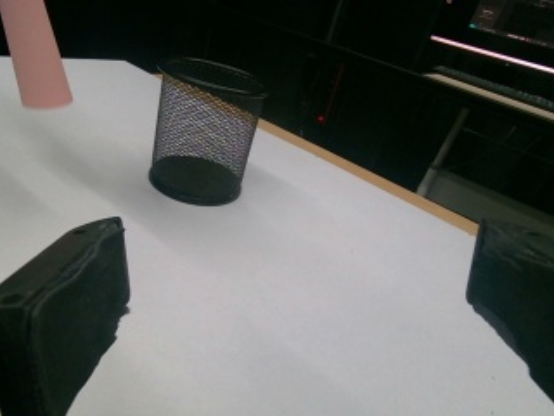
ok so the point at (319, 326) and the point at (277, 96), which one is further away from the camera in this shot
the point at (277, 96)

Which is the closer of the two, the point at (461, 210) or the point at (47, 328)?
the point at (47, 328)

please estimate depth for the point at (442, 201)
about 65 inches

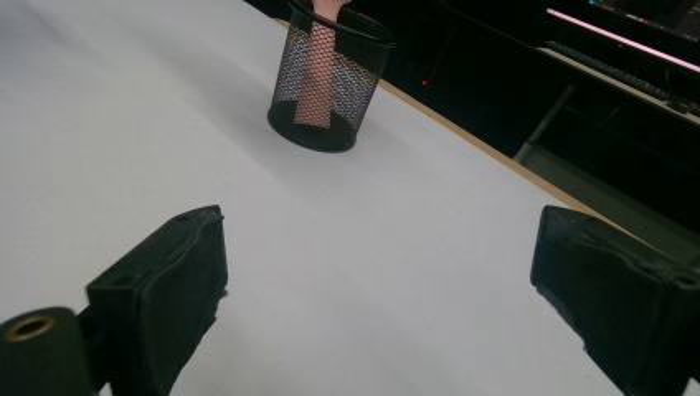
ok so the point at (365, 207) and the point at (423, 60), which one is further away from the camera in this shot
the point at (423, 60)

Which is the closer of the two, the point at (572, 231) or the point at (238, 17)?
the point at (572, 231)

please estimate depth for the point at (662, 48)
about 48 inches

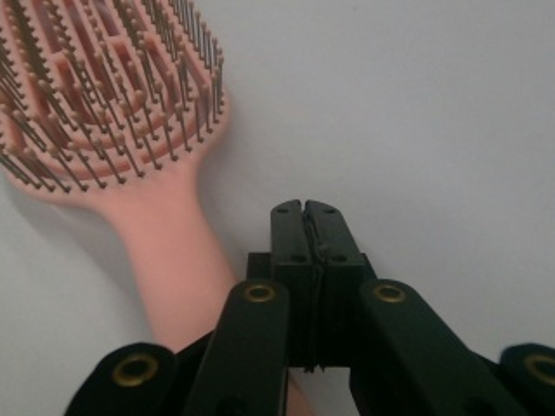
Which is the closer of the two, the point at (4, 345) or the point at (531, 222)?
the point at (4, 345)

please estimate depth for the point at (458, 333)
about 4 inches

